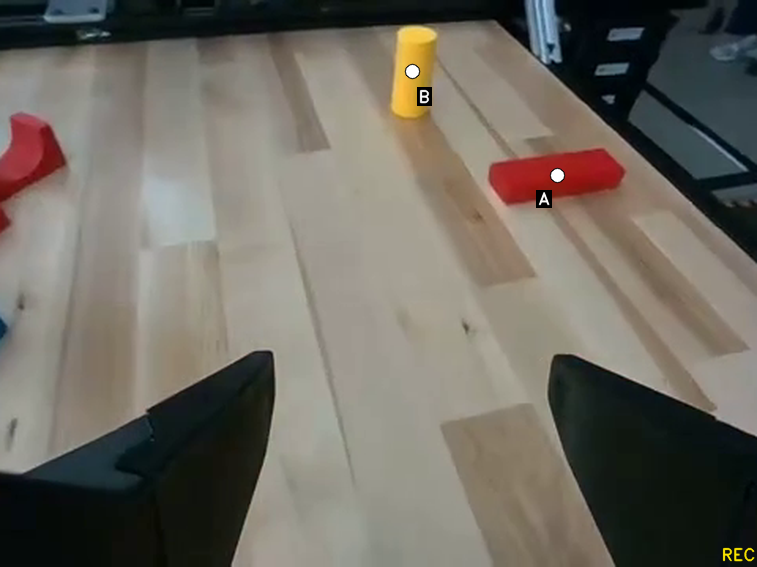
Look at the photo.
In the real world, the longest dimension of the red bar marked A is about 9.6 centimeters.
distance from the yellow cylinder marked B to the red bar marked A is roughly 13.3 centimeters
